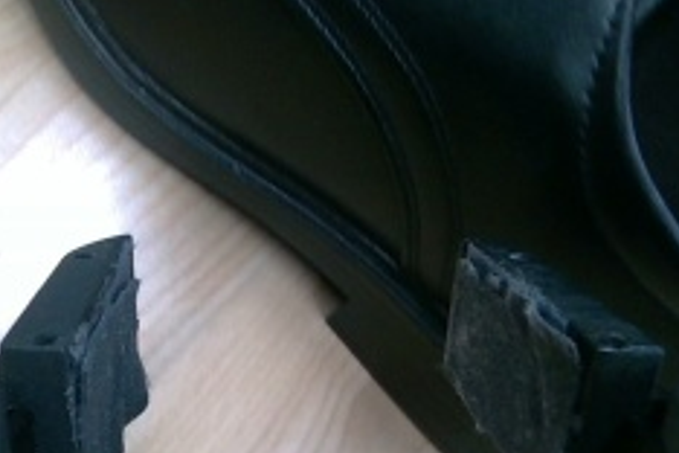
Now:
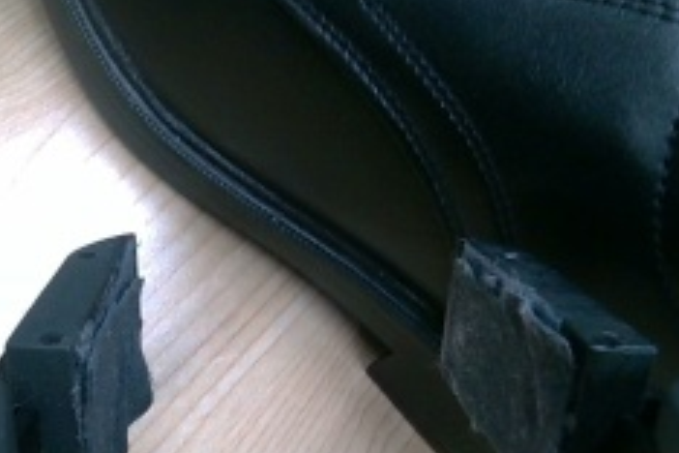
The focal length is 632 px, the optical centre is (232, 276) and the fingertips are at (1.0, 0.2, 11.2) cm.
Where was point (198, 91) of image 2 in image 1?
[162, 43]
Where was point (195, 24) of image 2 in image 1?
out of view
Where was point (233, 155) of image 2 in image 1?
[196, 105]
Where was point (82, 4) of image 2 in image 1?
out of view
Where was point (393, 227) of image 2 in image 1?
[348, 171]
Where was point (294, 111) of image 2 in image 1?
[254, 59]
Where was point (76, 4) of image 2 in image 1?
out of view
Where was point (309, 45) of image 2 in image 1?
out of view
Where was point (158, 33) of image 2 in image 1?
out of view
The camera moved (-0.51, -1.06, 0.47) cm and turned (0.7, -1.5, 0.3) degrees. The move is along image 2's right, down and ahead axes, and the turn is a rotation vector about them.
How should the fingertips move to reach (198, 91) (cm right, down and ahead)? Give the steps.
In image 1: (162, 43)
Lens distortion: small
Corrected for the turn = (162, 43) rotated by (-0.7, 1.5, -0.3) degrees = (178, 53)
Disparity in y = 53 - 91 = -38 px
Pixels from centre = 53 - 276 = -223 px
Depth = (focal length * move down - pixels from centre * move ahead) / disparity = (632 * (-1.06) - (-223) * 0.47) / (-38) = (-669.92 - (-104.81)) / (-38) = -565.11 / (-38) = 14.9 cm
Right of the camera = (x - centre x) * depth / focal length = (198 - 232) * 14.9 / 632 = -0.8 cm
Down from the camera = (y - centre y) * depth / focal length = (91 - 276) * 14.9 / 632 = -4.4 cm
From the fingertips = (right, down, depth) - fingertips = (-0.8, -4.4, 14.9) - (1.0, 0.2, 11.2) = (-1.8, -4.6, 3.7) cm
Would closing now pinch that exact spot? no
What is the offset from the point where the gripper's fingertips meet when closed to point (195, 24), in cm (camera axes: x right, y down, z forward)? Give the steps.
In image 1: out of view, so can't triangulate
Depth by eye: about 13.3 cm
Right of the camera = (x - centre x) * depth / focal length = (195 - 232) * 13.3 / 632 = -0.8 cm
Down from the camera = (y - centre y) * depth / focal length = (24 - 276) * 13.3 / 632 = -5.3 cm
From the fingertips = (right, down, depth) - fingertips = (-0.8, -5.3, 13.3) - (1.0, 0.2, 11.2) = (-1.8, -5.5, 2.1) cm
Would closing now pinch that exact spot? no
